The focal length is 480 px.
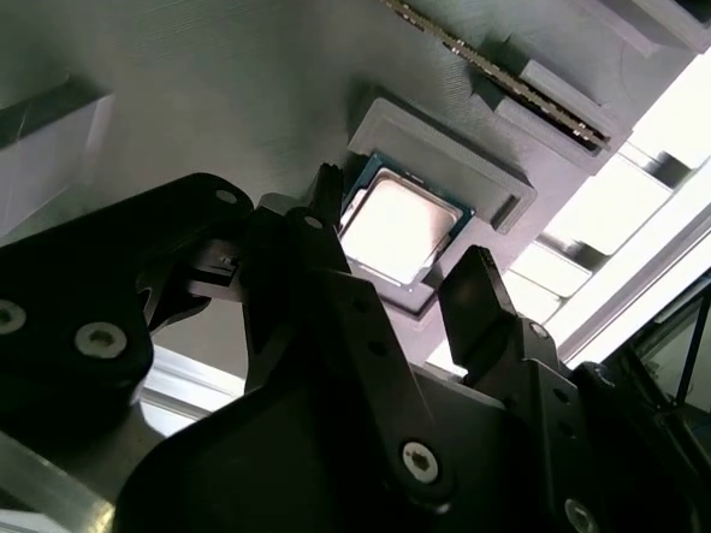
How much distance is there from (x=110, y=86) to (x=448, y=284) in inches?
4.74

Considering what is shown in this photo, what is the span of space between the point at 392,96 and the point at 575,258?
0.314ft

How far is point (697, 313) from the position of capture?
3.480 ft

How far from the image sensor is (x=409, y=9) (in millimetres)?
107

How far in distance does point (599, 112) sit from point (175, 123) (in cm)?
12.2

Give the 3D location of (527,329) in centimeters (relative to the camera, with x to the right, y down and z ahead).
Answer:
(4.3, 1.6, 11.8)

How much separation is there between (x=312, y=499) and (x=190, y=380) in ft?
0.578

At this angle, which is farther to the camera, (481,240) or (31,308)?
(481,240)

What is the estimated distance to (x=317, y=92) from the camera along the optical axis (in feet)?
0.460

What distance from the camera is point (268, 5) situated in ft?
0.420

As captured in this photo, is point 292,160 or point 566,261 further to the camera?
point 566,261

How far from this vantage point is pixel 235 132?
148mm

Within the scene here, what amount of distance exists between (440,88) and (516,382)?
0.283ft

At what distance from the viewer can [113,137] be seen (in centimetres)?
15.0

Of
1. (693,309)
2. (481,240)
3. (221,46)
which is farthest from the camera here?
(693,309)

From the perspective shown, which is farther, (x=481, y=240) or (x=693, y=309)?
(x=693, y=309)

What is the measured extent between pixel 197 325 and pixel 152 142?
0.248ft

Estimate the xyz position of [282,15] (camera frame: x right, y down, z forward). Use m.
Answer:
(-0.020, -0.069, 0.129)

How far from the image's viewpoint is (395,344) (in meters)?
0.084

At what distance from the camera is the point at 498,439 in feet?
0.271

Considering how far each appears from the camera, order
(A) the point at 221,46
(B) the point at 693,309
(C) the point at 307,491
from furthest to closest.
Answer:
(B) the point at 693,309
(A) the point at 221,46
(C) the point at 307,491

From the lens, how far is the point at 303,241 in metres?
0.105

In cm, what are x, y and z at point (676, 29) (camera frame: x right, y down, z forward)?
(7.4, -5.5, 10.7)
